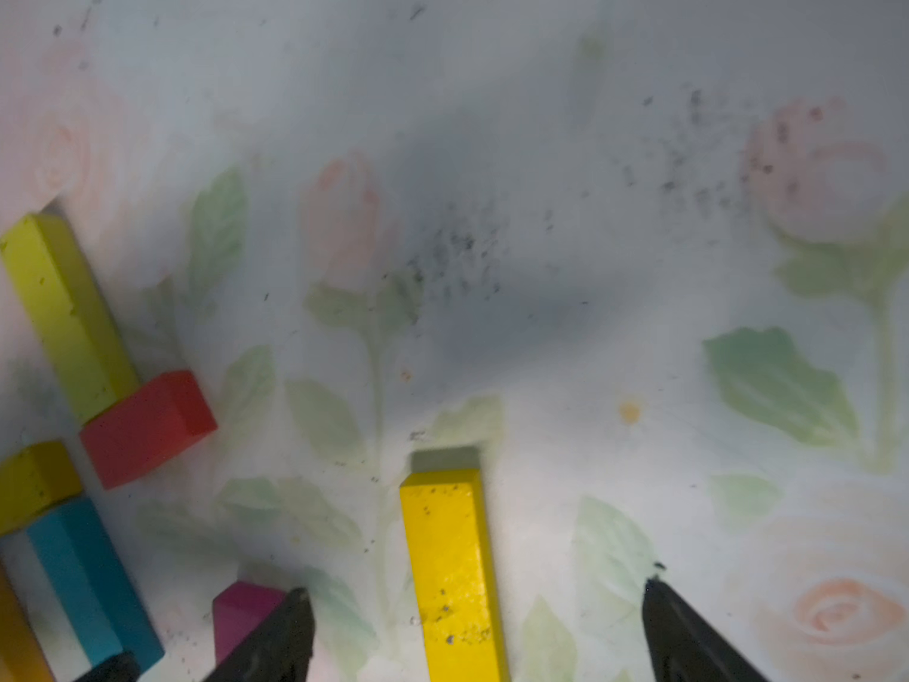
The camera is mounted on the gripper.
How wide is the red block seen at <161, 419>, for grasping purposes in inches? 1.2
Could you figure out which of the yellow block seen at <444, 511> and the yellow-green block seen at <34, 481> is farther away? yellow-green block
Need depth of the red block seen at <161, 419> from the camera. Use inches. 7.0
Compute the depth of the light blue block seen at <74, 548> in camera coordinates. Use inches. 7.9
